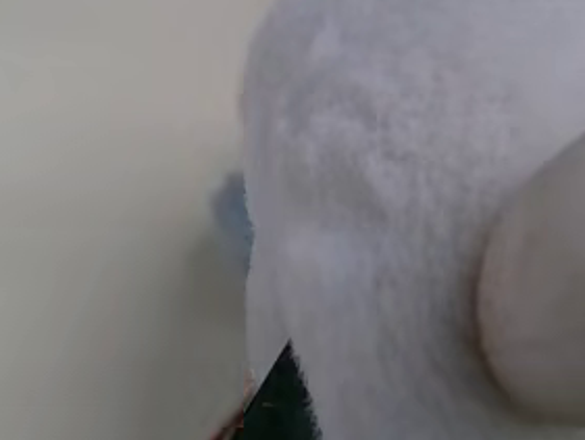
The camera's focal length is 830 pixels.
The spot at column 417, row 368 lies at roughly 5.8 centimeters from the camera.
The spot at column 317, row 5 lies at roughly 7.8 centimeters from the camera.
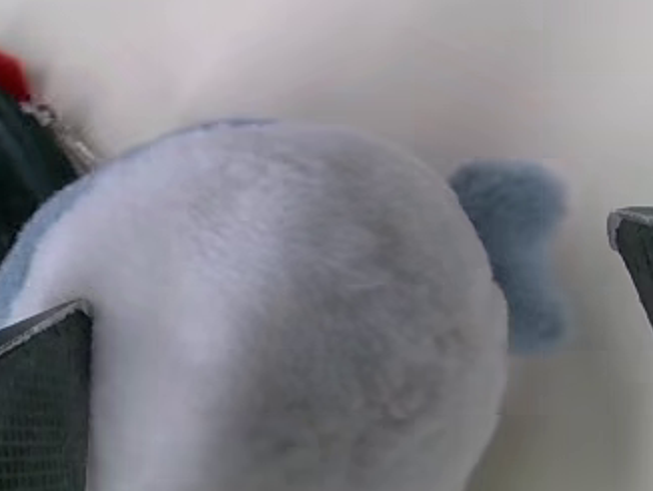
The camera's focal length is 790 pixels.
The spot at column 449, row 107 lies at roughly 18.4 centimeters from the camera.
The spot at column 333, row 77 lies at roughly 19.0 centimeters from the camera.
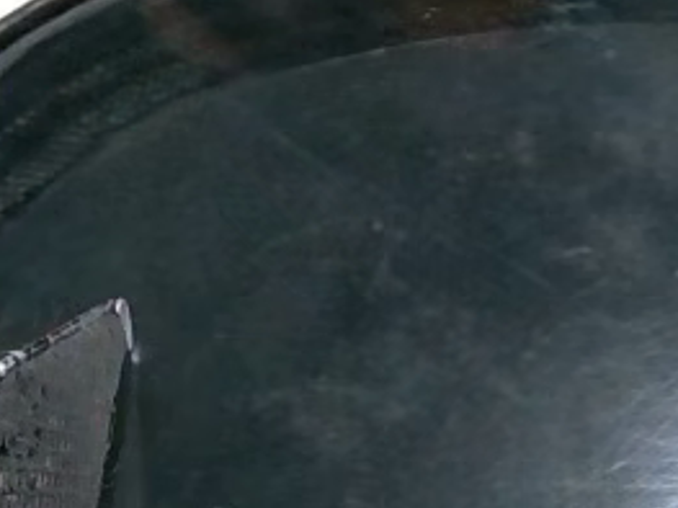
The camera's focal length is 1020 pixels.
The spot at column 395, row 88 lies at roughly 13.1 centimeters from the camera.
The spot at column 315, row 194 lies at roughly 12.1 centimeters from the camera.
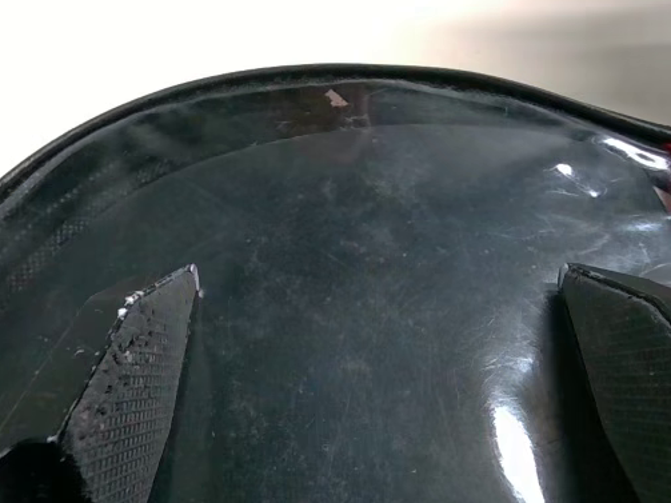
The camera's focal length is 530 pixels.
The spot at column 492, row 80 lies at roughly 13.7 centimeters from the camera.
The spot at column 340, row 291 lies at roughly 10.8 centimeters from the camera.
